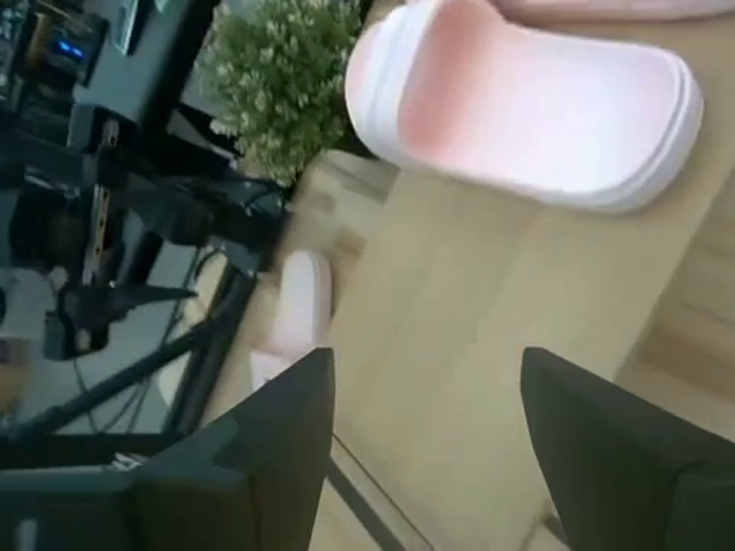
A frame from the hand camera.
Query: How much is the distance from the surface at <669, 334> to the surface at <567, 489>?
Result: 31.1 centimetres
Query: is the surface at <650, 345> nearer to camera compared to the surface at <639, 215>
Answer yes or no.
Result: No
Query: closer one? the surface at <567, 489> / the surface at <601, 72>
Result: The surface at <567, 489>
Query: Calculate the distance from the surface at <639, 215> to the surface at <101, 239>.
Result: 36.5 centimetres
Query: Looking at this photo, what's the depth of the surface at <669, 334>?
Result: 33.9 centimetres
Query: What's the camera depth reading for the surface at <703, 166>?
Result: 21.6 centimetres
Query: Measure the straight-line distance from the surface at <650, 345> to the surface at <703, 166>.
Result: 17.3 centimetres
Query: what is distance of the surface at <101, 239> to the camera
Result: 38.5 centimetres
